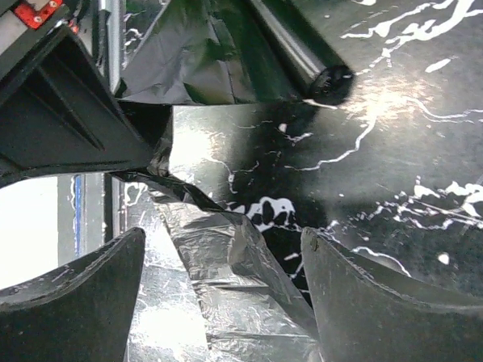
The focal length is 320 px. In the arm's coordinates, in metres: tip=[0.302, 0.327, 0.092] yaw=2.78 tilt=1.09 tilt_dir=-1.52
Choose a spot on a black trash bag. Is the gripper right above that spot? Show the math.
Black trash bag: pixel (209, 51)
Where the gripper would land: (300, 231)
Offset right in the image ≈ -0.027 m
Offset up in the image ≈ 0.110 m
Image right, in the arm's axes = (cos(yaw), sin(yaw)) = (cos(2.78), sin(2.78)) = (-0.935, 0.354)
Image up, in the arm's axes = (-sin(yaw), cos(yaw)) = (-0.354, -0.935)
Move = offset right × image right + offset up × image up = -0.027 × (-0.935, 0.354) + 0.110 × (-0.354, -0.935) = (-0.014, -0.112) m
New position = tip + move = (0.302, 0.327) + (-0.014, -0.112) = (0.288, 0.215) m
Length of the move = √((-0.014)² + (-0.112)²) = 0.113 m
Lined up (within 0.02 m)? 0.113 ≥ 0.02, so no
